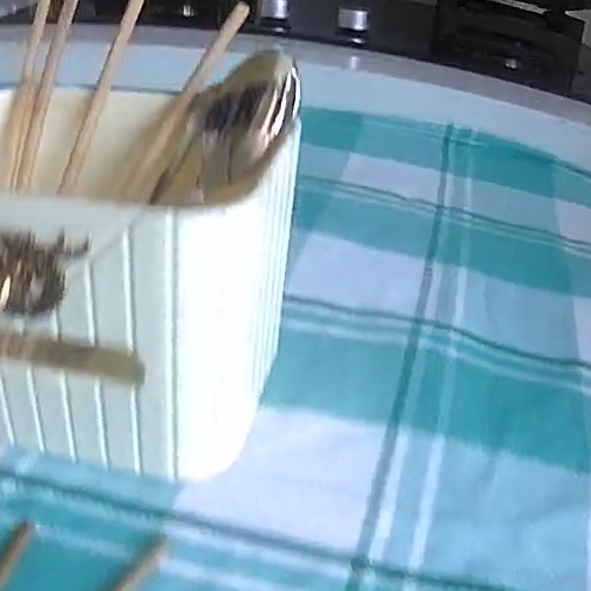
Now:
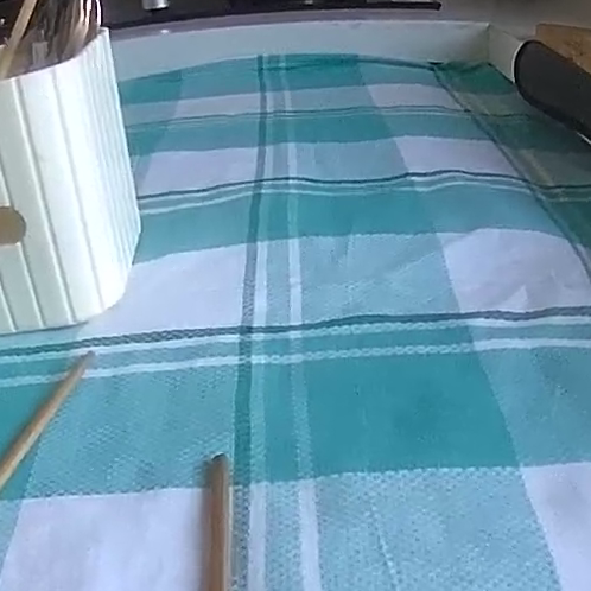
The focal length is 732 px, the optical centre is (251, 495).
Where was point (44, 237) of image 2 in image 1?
[163, 389]
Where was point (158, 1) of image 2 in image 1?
[355, 23]
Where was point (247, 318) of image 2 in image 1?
[364, 545]
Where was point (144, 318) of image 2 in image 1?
[254, 503]
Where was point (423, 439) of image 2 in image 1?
out of view
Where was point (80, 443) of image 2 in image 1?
out of view
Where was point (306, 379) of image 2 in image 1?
out of view
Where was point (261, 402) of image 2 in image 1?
out of view
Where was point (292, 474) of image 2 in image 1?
out of view
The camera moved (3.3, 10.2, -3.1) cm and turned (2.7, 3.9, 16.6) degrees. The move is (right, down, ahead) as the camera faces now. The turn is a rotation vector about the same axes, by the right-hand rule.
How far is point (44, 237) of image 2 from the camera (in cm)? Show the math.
Match in image 1: (163, 389)
Lens distortion: too large to triangulate
Depth by eye ≈ 30.0 cm
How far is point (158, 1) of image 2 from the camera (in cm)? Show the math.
Match in image 1: (355, 23)
Lens distortion: too large to triangulate
Depth by eye ≈ 71.6 cm
